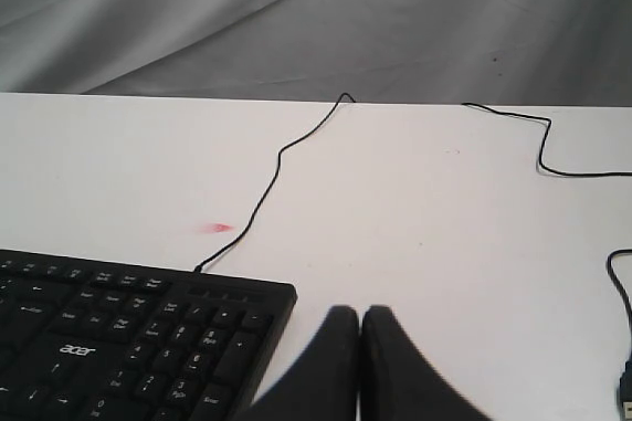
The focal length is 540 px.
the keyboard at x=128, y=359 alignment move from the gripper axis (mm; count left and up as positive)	[130, -113]
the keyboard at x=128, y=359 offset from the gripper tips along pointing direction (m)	0.171
